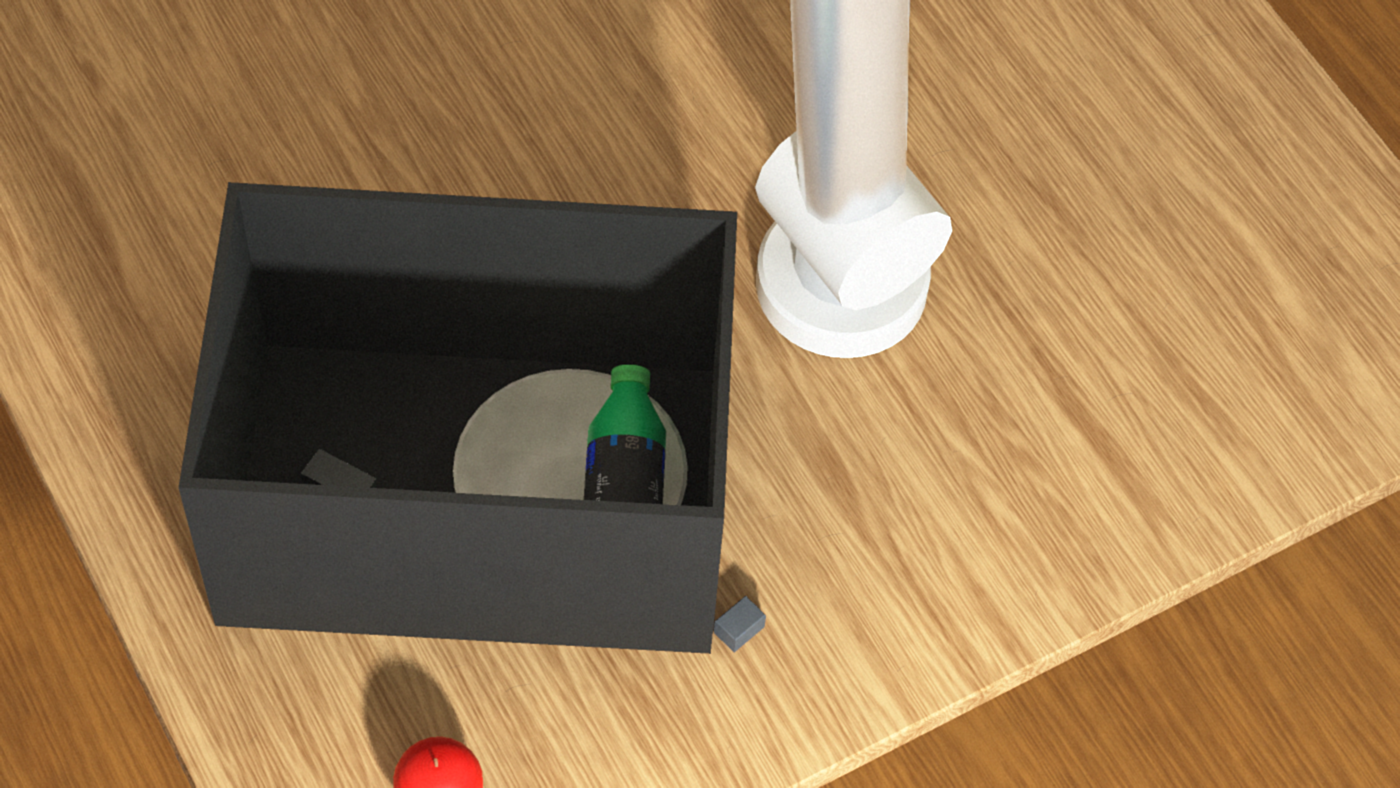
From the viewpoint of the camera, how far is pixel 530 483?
2.11 m

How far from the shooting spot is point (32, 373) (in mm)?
2155

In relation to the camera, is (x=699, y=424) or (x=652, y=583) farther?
(x=699, y=424)

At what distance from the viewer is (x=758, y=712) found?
2.03m

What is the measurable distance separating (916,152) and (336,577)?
2.167ft

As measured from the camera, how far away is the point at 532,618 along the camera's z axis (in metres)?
2.01

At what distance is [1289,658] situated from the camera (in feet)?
9.09

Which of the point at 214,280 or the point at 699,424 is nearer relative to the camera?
the point at 214,280

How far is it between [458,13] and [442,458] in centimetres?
45.3

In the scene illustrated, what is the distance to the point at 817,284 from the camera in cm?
216.4

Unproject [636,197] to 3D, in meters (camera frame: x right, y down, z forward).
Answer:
(-0.054, -0.167, 2.266)

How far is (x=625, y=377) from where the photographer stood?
2041mm

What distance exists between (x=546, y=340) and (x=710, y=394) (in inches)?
5.51

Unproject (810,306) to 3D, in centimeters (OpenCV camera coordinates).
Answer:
(9.0, -7.1, 217.5)

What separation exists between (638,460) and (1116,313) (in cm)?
46.8

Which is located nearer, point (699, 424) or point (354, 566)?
point (354, 566)

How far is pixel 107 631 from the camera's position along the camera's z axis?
2.73 metres

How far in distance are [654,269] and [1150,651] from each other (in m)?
0.95

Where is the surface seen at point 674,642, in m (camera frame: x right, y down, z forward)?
(-0.019, 0.189, 2.036)

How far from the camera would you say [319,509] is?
1.88m

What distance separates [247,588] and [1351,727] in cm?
126.5
